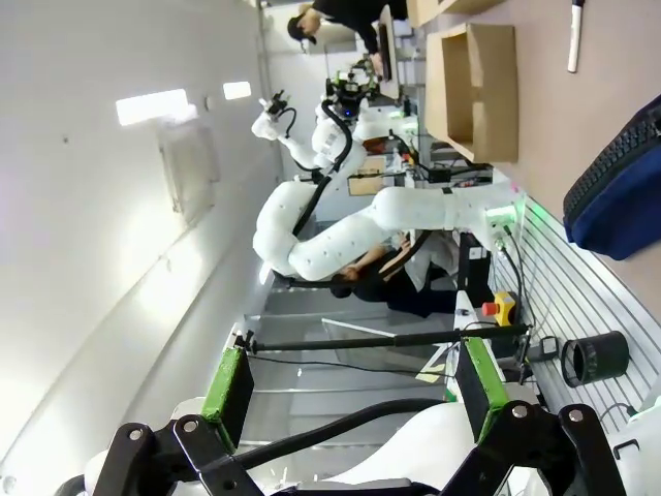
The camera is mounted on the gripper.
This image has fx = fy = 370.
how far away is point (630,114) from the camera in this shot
approximately 27 cm
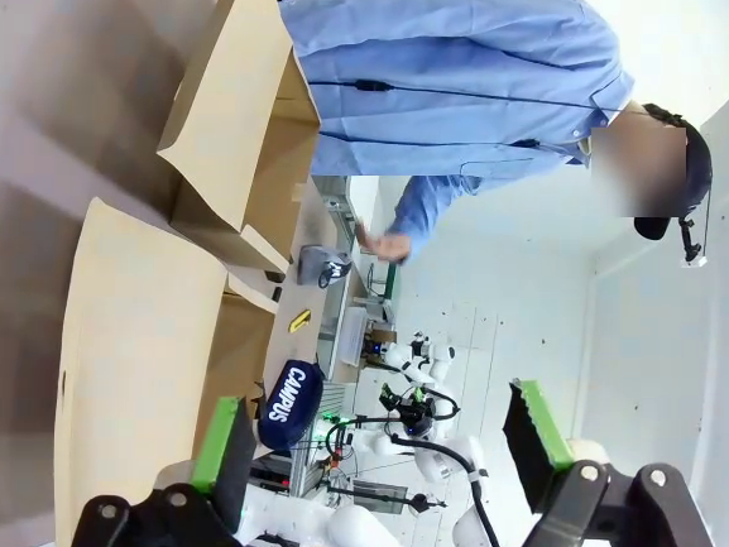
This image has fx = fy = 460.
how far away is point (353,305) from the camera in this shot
approximately 223 cm
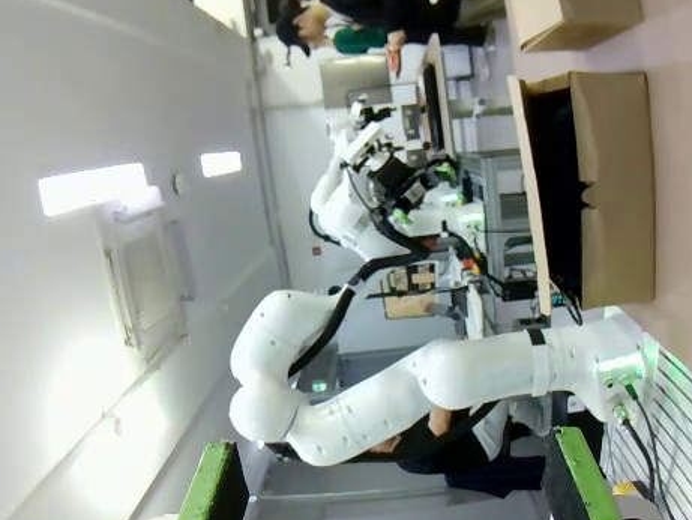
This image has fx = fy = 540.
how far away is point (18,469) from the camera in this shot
approximately 172 cm
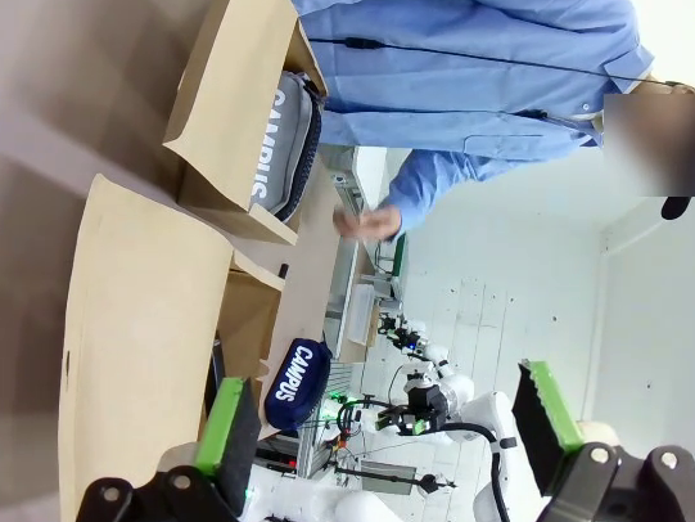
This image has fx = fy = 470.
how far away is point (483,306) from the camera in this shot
approximately 356 cm
